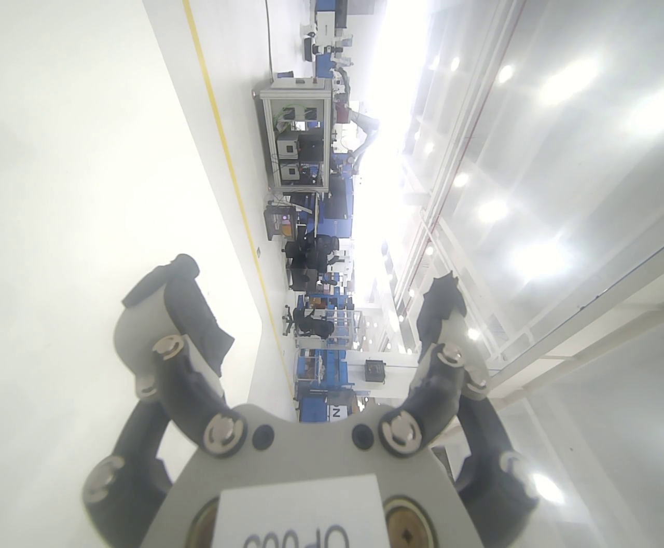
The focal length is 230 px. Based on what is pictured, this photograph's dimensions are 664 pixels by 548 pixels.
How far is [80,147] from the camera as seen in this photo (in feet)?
0.805

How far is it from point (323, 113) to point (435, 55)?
4.610 m

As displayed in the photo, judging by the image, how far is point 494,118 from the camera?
15.033 feet

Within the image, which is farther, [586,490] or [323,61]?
[586,490]

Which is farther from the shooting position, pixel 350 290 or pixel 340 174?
pixel 350 290

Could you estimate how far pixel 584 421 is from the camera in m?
3.617

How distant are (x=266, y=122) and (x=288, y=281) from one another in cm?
303.0

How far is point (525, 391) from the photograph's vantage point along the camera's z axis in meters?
4.640

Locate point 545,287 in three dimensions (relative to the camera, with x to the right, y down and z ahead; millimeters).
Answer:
(3841, 254, 3923)

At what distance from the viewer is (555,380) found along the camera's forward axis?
4.186 meters

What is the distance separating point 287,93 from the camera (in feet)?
8.751

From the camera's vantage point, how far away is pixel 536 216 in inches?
153.15

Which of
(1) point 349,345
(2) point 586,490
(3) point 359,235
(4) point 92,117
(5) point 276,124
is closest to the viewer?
(4) point 92,117

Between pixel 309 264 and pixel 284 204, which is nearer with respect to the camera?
pixel 284 204

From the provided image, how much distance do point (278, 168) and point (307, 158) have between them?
0.426 metres

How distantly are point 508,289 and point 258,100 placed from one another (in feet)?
17.623

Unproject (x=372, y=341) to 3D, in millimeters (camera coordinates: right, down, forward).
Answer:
(1726, 2254, 7549)

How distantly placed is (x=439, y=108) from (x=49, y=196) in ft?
24.678

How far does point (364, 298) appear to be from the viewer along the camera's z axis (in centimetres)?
727.7

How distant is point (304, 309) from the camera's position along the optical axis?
18.632 feet

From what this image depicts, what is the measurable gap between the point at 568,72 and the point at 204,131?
16.779 ft

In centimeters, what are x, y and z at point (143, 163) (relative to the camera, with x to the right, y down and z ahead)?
(-25.2, -15.5, 33.1)

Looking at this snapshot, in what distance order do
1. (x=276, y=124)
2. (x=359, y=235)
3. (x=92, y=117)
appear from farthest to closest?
1. (x=359, y=235)
2. (x=276, y=124)
3. (x=92, y=117)
